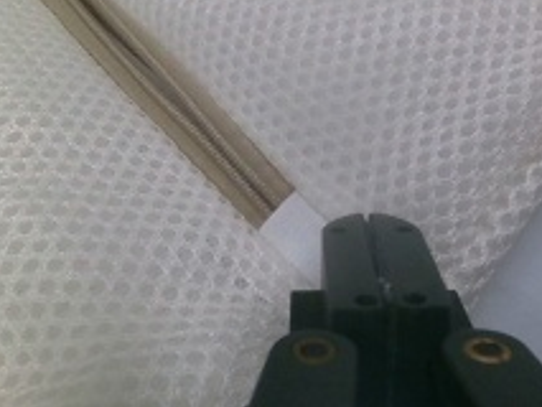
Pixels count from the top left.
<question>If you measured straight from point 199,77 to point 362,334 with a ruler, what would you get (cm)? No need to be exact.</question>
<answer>8 cm</answer>
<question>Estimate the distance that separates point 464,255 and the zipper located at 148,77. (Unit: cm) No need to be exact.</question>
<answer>8 cm</answer>
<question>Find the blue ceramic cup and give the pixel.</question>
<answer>blue ceramic cup not found</answer>
